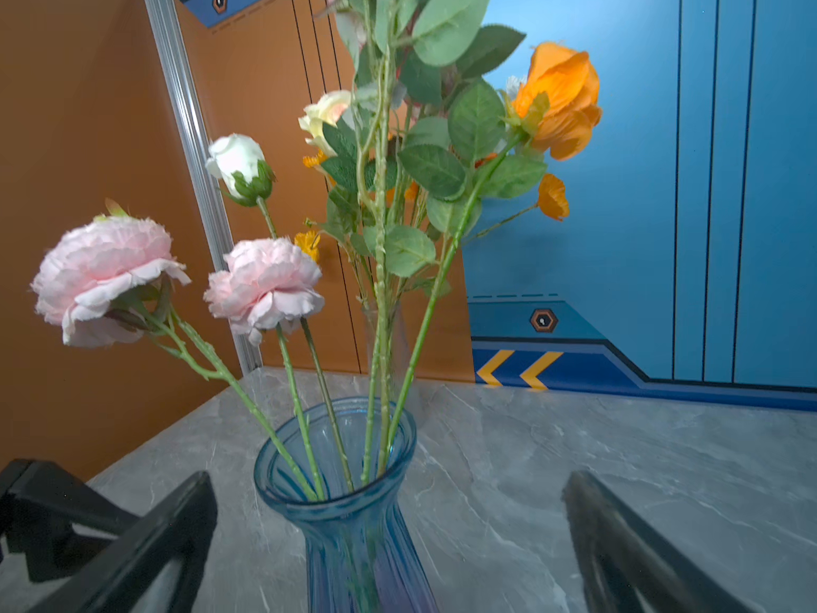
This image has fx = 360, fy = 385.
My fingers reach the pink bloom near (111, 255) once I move 0.143 m left, 0.017 m up and 0.113 m forward.
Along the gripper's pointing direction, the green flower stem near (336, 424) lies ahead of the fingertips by 0.121 m.
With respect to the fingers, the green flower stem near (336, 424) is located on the left.
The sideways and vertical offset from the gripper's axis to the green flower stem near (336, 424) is 0.035 m left and 0.107 m down.
